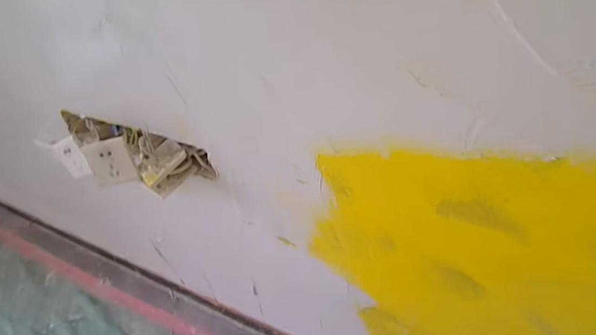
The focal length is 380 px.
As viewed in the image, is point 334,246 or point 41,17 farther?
point 41,17

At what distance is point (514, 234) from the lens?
1.507 ft

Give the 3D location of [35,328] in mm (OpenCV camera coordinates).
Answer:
(-778, 477, 1125)

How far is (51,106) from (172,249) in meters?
0.84

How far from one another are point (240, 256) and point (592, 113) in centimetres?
73.9

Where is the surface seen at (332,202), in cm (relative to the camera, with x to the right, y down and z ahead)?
(5.4, 5.4, 58.5)

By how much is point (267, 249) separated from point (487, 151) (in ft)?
1.95

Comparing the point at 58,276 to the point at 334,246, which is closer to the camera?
the point at 334,246

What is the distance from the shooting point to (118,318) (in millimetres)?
1139

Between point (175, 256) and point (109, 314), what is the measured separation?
33.7cm

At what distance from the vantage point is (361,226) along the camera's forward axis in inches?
23.35

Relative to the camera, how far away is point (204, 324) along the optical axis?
109.0 cm

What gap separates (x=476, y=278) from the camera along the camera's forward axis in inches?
21.42

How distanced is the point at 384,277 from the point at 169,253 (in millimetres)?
633

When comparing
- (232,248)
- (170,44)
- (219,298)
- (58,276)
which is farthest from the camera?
(58,276)

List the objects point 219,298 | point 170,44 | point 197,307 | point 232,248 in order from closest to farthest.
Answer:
point 170,44 → point 232,248 → point 219,298 → point 197,307

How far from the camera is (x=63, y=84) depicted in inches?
53.83

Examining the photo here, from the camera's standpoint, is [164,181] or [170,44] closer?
[170,44]

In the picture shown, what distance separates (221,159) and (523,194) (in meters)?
0.45

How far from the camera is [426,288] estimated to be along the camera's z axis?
24.28 inches

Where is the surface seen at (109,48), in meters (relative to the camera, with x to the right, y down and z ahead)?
(-0.315, -0.198, 0.635)

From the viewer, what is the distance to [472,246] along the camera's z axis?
507mm

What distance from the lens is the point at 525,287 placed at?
49.9 centimetres
